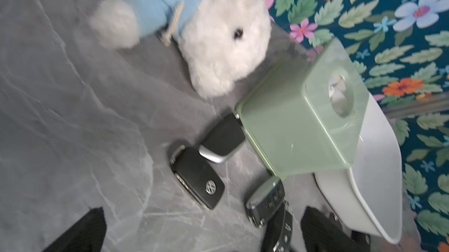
**Looking at the image, is the black car key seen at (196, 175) to the left or to the right of the gripper's fingertips?**
left

**In this gripper-camera shot, is the round silver badge positioned more than 20 centimeters from the fingertips, measured point to point? Answer yes or no.**
no

